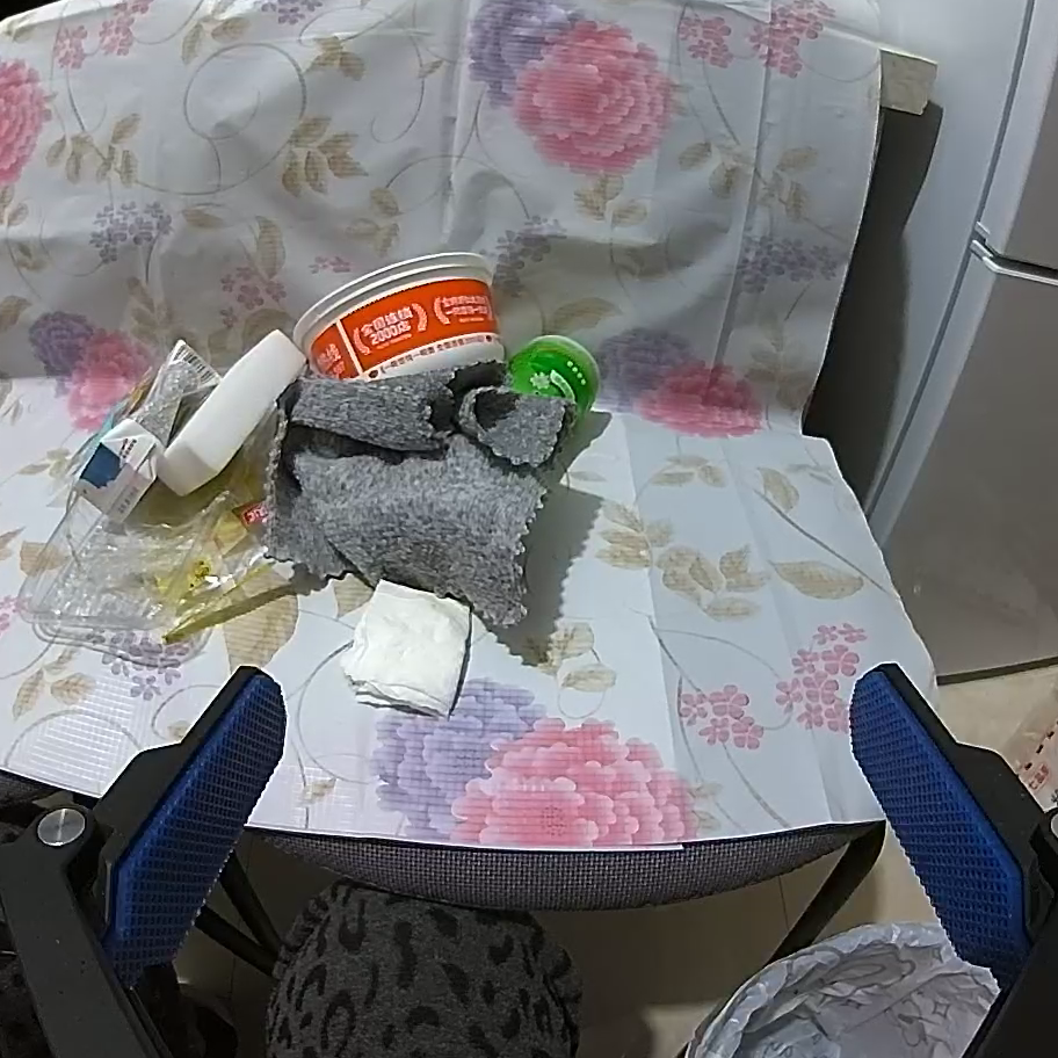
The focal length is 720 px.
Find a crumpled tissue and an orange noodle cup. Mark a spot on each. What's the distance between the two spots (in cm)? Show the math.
Crumpled tissue: pixel (410, 650), depth ≈ 34.7 cm
Orange noodle cup: pixel (401, 331), depth ≈ 41.2 cm
Offset in the image plane ≈ 17.5 cm
Depth offset = 41.2 - 34.7 = 6.5 cm
Straight-line distance = √(offset in the image plane² + depth offset²) = √(17.5² + 6.5²) = 18.7 cm
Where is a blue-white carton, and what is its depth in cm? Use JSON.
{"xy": [123, 470], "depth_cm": 35.8}
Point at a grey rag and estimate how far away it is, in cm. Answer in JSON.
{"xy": [407, 499], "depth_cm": 36.1}
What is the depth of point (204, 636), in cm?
34.6
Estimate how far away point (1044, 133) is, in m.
0.394
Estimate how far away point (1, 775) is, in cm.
26.9
